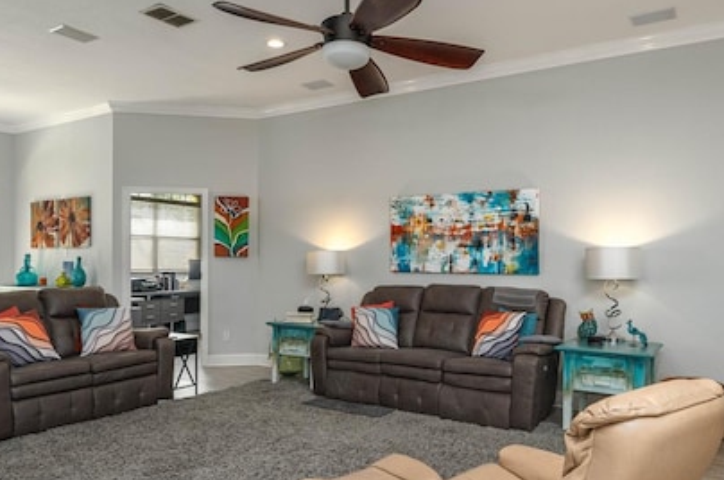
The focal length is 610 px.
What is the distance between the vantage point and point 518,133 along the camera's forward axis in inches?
216

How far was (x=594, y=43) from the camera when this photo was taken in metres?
5.02

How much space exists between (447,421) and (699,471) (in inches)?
120

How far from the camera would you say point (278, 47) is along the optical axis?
16.8 feet

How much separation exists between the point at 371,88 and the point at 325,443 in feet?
7.73

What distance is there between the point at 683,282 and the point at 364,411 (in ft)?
8.71

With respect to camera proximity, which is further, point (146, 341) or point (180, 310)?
point (180, 310)

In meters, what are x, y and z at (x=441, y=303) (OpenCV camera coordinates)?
(0.71, 0.57, 5.44)

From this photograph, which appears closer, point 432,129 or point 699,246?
point 699,246

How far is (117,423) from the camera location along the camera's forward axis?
4384 mm

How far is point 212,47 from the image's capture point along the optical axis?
511cm

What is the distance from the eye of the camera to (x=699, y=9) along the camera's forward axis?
4353 millimetres

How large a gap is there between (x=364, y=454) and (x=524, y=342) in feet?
5.11

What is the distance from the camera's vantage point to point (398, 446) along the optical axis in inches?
155

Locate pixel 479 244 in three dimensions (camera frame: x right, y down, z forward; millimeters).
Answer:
(1070, 48, 5608)

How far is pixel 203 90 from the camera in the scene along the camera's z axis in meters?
6.37

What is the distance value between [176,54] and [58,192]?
126 inches

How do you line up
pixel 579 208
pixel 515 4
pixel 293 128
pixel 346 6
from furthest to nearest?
pixel 293 128 → pixel 579 208 → pixel 515 4 → pixel 346 6

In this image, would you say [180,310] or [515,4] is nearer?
[515,4]

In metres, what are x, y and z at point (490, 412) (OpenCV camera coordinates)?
(0.95, 1.29, 4.48)

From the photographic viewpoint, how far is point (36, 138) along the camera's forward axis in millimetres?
7770

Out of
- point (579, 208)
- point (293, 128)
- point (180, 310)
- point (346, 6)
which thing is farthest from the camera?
point (180, 310)

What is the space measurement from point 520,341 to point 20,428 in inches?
142
